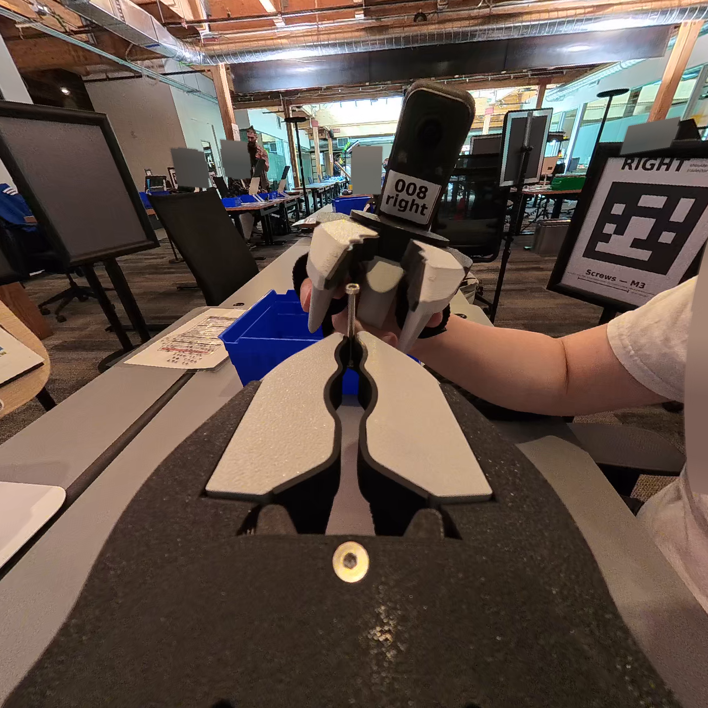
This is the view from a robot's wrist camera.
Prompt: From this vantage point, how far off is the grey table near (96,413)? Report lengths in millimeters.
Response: 450 millimeters

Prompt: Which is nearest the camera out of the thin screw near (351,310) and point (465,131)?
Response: the thin screw near (351,310)

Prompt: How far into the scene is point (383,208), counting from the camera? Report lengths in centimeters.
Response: 23.0 centimeters

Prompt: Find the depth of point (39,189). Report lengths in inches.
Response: 24.9 inches

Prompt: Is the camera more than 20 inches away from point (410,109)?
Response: no

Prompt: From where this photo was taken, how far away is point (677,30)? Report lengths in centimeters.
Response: 437.8 centimeters

